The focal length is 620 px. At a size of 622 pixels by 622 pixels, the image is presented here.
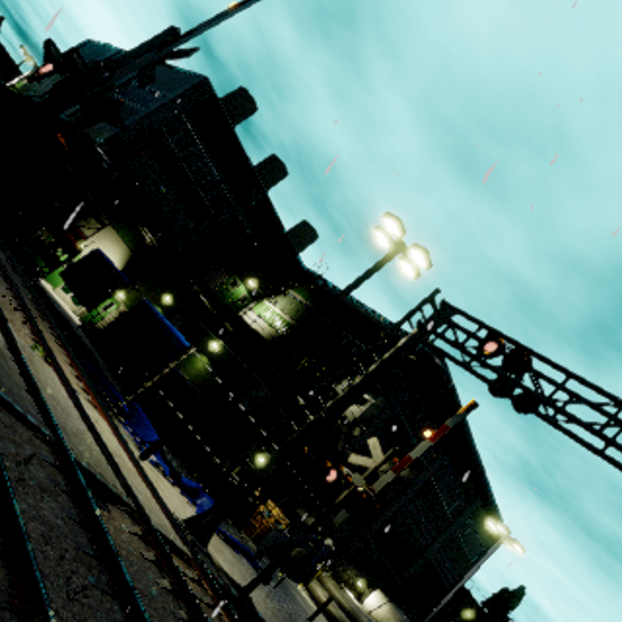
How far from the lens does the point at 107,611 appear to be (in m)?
7.31

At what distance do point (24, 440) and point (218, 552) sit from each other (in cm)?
919

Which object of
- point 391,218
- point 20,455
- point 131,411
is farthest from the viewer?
point 131,411

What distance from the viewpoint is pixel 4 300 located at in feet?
58.4

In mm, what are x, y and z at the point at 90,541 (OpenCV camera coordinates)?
(-2852, 3043, 8585)

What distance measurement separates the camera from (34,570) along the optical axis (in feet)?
19.0

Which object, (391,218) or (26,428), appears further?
(391,218)

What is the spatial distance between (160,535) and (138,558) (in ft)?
6.81

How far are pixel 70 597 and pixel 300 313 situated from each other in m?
39.5

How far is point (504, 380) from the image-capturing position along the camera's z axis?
51.2ft

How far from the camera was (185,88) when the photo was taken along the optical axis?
39.4m

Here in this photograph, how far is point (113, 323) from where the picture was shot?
23.3 metres

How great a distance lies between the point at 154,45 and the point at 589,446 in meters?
11.5

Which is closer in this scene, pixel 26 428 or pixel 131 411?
pixel 26 428

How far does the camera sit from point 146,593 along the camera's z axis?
31.2 feet

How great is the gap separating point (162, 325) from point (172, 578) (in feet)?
41.0

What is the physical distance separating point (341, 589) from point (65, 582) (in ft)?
115

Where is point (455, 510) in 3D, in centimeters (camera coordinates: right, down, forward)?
(1132, 1529, 4688)

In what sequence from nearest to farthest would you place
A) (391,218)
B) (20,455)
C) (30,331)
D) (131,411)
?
(20,455) → (30,331) → (391,218) → (131,411)

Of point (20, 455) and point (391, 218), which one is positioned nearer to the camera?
point (20, 455)

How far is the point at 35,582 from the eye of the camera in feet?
18.7

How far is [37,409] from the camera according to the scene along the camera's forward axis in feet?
36.4

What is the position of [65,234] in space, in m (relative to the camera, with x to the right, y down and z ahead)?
(-11.23, -3.58, 30.29)
